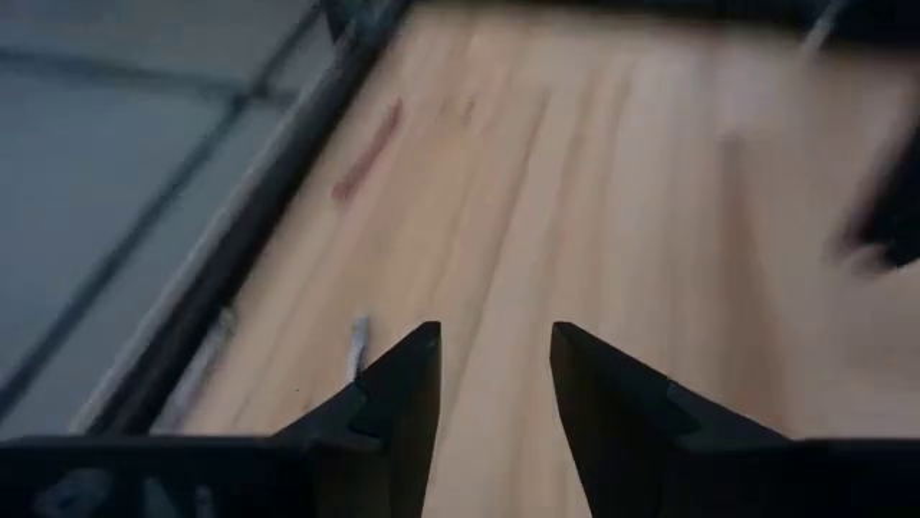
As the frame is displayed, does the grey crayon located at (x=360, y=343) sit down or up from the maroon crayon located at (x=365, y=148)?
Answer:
down
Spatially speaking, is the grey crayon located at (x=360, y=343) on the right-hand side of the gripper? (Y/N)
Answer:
N.
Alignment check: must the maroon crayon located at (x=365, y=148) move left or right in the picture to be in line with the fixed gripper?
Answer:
right
